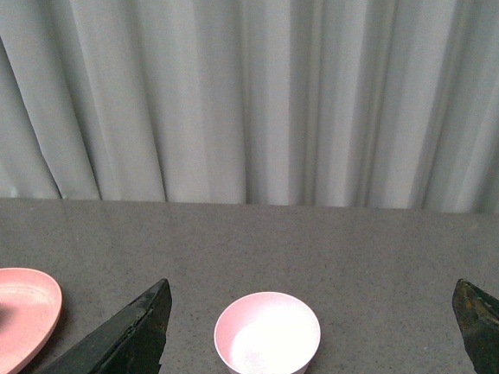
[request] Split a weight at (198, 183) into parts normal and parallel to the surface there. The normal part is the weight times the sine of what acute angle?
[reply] 2°
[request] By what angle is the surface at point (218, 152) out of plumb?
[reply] 3°
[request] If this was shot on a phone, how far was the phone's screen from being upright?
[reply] 27°
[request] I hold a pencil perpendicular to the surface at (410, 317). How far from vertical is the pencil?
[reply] 0°
